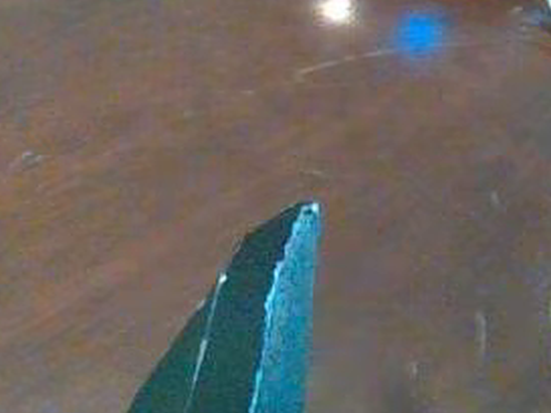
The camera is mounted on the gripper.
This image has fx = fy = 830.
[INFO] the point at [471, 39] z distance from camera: 22.9 centimeters
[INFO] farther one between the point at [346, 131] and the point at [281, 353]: the point at [346, 131]
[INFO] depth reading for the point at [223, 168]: 19.2 centimeters
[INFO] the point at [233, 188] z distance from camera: 19.0 centimeters
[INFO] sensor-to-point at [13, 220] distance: 17.7 centimeters
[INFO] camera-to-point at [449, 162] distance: 20.4 centimeters
